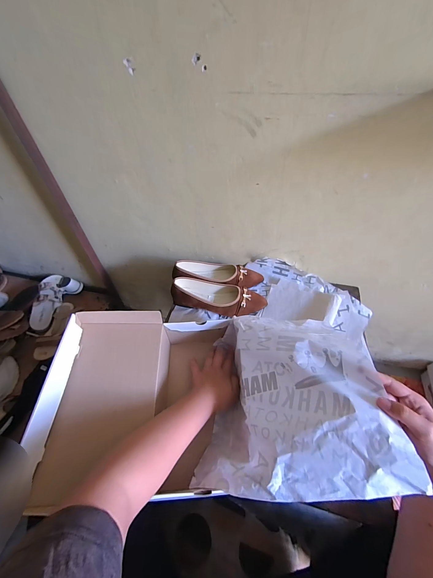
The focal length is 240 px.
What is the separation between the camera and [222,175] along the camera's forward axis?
545mm

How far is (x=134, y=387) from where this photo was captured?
0.42 metres

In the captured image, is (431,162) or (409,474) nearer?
(409,474)

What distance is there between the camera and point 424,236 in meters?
0.52

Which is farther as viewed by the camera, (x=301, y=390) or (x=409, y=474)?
(x=301, y=390)

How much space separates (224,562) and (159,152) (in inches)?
31.27

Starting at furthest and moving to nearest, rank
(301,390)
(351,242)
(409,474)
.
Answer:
(351,242)
(301,390)
(409,474)

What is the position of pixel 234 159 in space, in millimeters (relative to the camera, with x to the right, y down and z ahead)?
(38, -272, 514)

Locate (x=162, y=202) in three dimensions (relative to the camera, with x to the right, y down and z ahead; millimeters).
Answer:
(-142, -227, 639)

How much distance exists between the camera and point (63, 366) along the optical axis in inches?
16.44

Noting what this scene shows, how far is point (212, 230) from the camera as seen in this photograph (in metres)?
0.66

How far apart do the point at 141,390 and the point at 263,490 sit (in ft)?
0.77

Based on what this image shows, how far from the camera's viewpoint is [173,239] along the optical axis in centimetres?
72.1

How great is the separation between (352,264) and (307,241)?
134 millimetres

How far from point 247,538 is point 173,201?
0.72 metres

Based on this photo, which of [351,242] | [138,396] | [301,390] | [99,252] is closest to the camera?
[301,390]

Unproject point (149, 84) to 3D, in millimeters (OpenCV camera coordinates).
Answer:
(-124, -378, 451)

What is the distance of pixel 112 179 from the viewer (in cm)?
62.6

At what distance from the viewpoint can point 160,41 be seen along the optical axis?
1.321 feet

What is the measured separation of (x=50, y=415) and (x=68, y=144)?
0.59 meters

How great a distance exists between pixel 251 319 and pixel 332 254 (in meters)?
0.30

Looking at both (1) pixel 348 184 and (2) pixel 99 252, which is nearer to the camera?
(1) pixel 348 184

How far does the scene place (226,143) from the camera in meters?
0.50
